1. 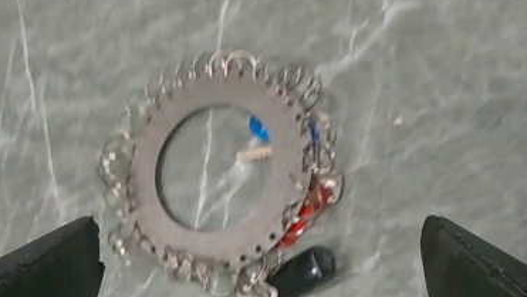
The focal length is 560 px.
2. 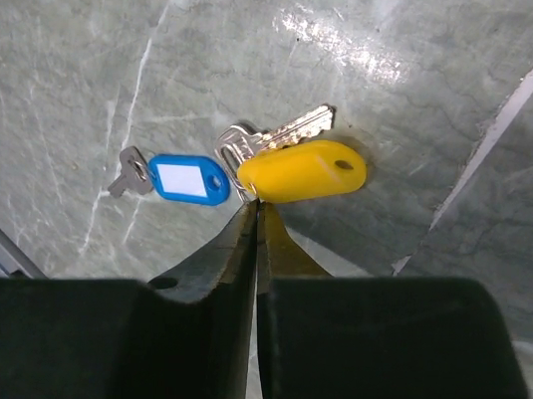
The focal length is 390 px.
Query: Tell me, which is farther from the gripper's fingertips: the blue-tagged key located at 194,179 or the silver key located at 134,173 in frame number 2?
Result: The silver key
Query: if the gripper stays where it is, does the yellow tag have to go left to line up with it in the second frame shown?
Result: Yes
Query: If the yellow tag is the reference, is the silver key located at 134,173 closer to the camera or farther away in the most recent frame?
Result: Farther
